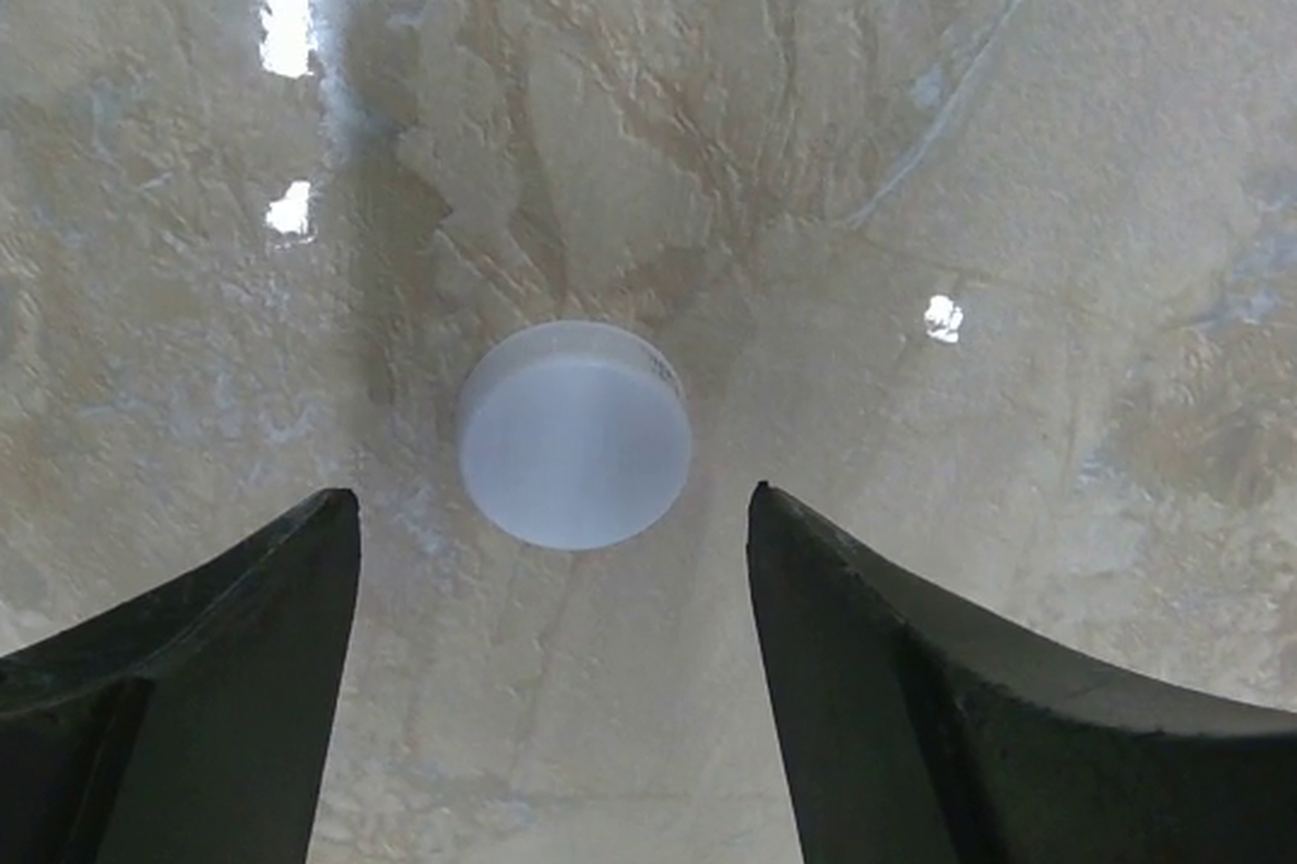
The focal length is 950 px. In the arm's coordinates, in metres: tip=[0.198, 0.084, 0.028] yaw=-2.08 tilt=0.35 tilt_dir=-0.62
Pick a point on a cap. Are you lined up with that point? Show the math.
Cap: pixel (573, 434)
Where the gripper would land: (547, 466)
Gap right in the picture ~ 0.005 m
Gap up in the picture ~ 0.006 m
Picture right, in the arm's axes = (cos(yaw), sin(yaw)) = (cos(-2.08), sin(-2.08)) = (-0.487, -0.873)
Picture up, in the arm's axes = (-sin(yaw), cos(yaw)) = (0.873, -0.487)
Move = gap right * picture right + gap up * picture up = 0.005 * (-0.487, -0.873) + 0.006 * (0.873, -0.487) = (0.003, -0.007) m
New position = tip + move = (0.198, 0.084) + (0.003, -0.007) = (0.201, 0.077) m
Length of the move = sqrt(0.003**2 + (-0.007)**2) = 0.008 m
Lined up (within 0.02 m)? 0.008 < 0.02, so yes
